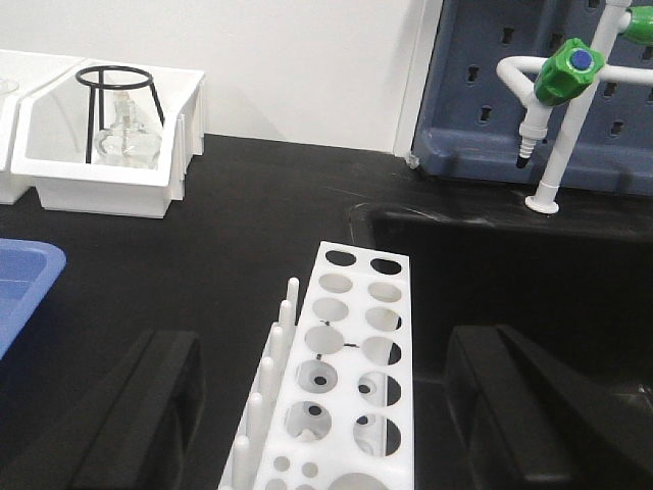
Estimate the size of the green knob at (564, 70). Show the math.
True size ≈ 3.9 cm
Edges: (551, 57), (583, 91)
Size in pixels = √((583 - 551)² + (91 - 57)²) = 47 px
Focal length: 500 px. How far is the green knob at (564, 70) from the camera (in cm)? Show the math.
Distance = focal length × true size / size in pixels = 500 × 3.9 / 47 = 41.5 cm
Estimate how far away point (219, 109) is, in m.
0.779
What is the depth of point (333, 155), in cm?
77.9
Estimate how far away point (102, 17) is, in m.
0.708
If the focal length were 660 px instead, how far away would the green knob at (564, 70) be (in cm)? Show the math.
Distance = focal length × true size / size in pixels = 660 × 3.9 / 47 = 54.8 cm
